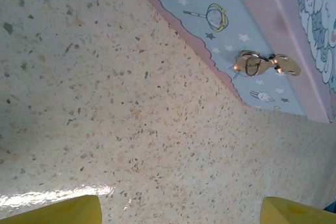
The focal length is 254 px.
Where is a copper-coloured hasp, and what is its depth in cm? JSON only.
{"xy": [265, 64], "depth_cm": 15.1}
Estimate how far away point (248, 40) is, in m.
0.14
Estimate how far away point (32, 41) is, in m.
0.11
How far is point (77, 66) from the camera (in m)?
0.12
